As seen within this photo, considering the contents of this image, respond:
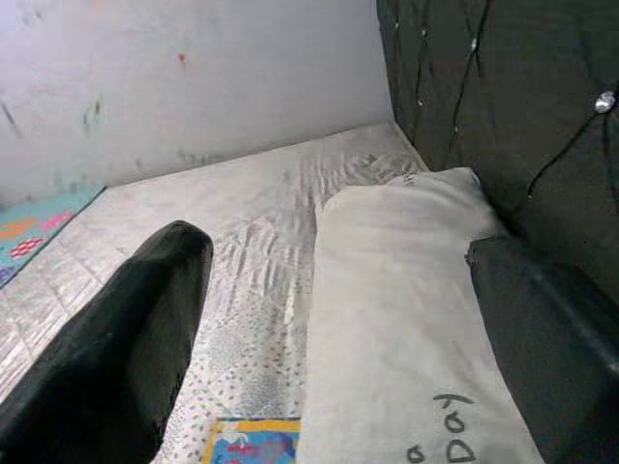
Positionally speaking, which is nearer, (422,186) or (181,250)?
(181,250)

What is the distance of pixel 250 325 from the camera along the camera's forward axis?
73.2 cm

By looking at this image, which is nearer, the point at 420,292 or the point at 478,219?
the point at 420,292

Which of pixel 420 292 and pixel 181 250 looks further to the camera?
pixel 420 292

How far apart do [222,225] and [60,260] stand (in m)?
0.513

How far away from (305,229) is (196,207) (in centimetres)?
43.1

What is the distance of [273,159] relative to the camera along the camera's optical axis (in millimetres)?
1389

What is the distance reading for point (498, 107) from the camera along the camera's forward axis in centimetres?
56.5

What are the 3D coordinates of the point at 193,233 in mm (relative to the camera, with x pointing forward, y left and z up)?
(94, 28, -1)

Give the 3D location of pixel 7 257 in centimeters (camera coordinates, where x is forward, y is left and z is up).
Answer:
(126.1, 98.6, -9.7)

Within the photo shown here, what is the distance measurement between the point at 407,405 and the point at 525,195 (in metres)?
0.341

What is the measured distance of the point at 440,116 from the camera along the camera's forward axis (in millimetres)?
842

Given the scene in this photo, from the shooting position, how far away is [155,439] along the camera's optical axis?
7.0 centimetres

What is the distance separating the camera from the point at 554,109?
434 mm

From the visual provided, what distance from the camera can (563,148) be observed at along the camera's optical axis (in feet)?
1.416

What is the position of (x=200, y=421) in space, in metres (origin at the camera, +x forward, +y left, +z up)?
(0.582, 0.166, -0.290)

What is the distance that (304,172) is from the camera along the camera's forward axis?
1.231m

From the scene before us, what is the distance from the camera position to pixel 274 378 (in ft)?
2.048

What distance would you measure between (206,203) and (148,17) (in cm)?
66.4

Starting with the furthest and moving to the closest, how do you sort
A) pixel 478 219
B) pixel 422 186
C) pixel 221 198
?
pixel 221 198 → pixel 422 186 → pixel 478 219

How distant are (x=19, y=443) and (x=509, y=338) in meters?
0.087

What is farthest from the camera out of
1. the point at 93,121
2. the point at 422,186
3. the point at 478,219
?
the point at 93,121

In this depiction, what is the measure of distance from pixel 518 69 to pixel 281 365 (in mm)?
548
